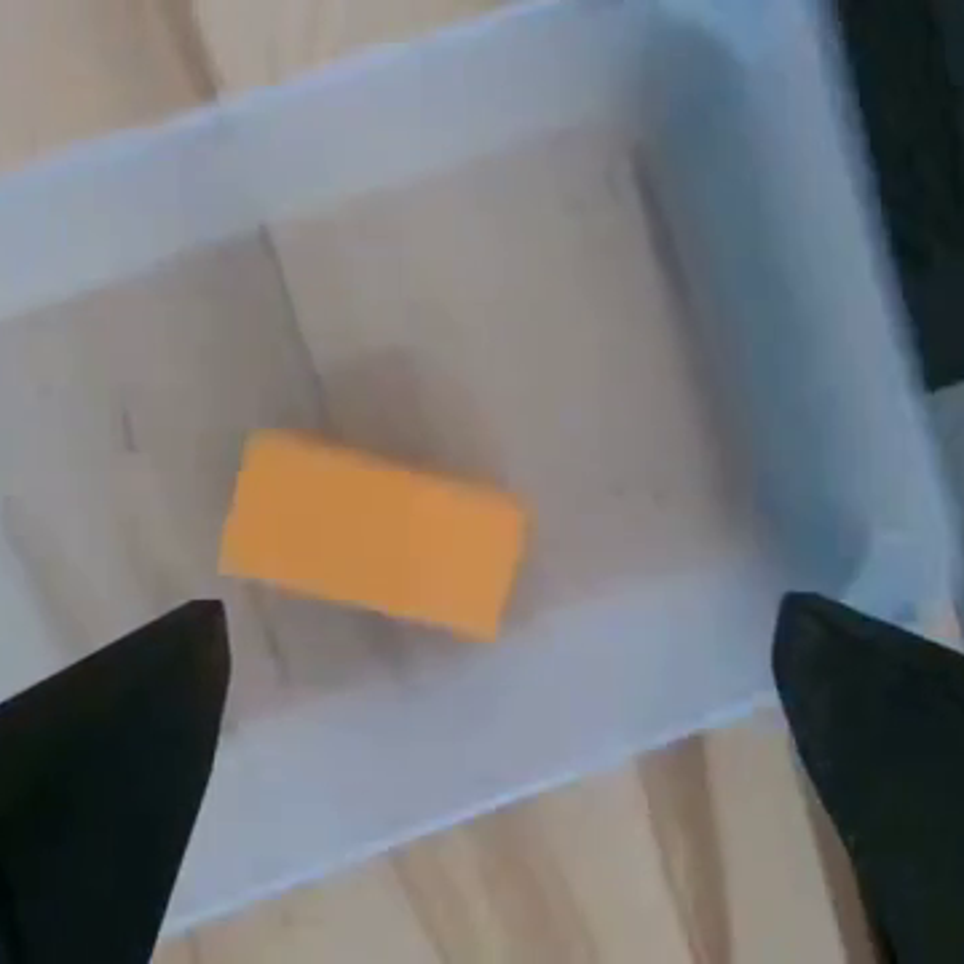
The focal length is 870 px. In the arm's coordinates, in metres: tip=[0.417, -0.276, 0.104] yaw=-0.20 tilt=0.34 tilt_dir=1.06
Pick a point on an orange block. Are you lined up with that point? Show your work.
Orange block: pixel (370, 536)
Where the gripper would land: (429, 562)
Gap right in the picture ~ -0.012 m
Gap up in the picture ~ 0.006 m
Picture right, in the arm's axes = (cos(yaw), sin(yaw)) = (cos(-0.20), sin(-0.20)) = (0.980, -0.199)
Picture up, in the arm's axes = (-sin(yaw), cos(yaw)) = (0.199, 0.980)
Move = gap right * picture right + gap up * picture up = -0.012 * (0.980, -0.199) + 0.006 * (0.199, 0.980) = (-0.011, 0.008) m
Goal = tip + move = (0.417, -0.276) + (-0.011, 0.008) = (0.406, -0.268) m
Length of the move = sqrt((-0.011)**2 + 0.008**2) = 0.014 m
Lined up (within 0.02 m)? 0.014 < 0.02, so yes
